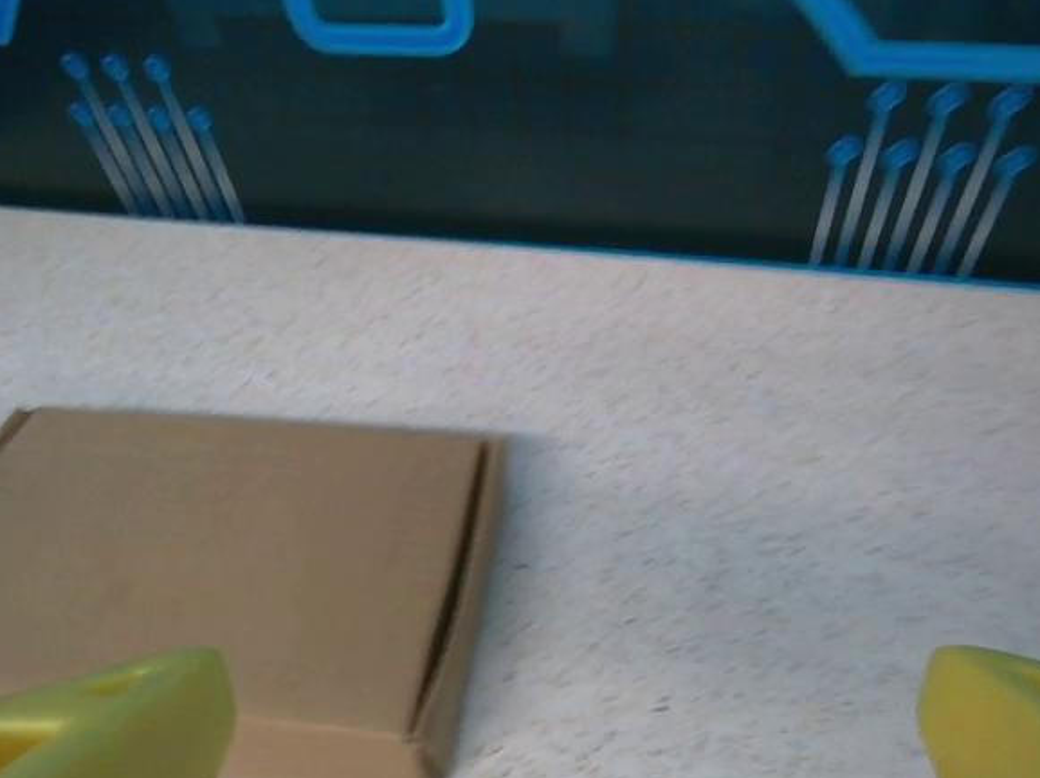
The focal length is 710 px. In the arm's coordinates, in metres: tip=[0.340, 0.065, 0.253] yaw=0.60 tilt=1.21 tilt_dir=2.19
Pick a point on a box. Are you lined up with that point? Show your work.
Box: pixel (218, 595)
Where the gripper would land, going straight down: below the image
Gap right in the image ~ -0.166 m
Gap up in the image ~ 0.119 m
Image right, in the arm's axes = (cos(yaw), sin(yaw)) = (cos(0.60), sin(0.60)) = (0.825, 0.565)
Image up, in the arm's axes = (-sin(yaw), cos(yaw)) = (-0.565, 0.825)
Move = gap right * image right + gap up * image up = -0.166 * (0.825, 0.565) + 0.119 * (-0.565, 0.825) = (-0.204, 0.004) m
New position = tip + move = (0.340, 0.065) + (-0.204, 0.004) = (0.136, 0.069) m
Distance to move = sqrt((-0.204)**2 + 0.004**2) = 0.204 m
Lined up (within 0.02 m)? 0.204 >= 0.02, so no
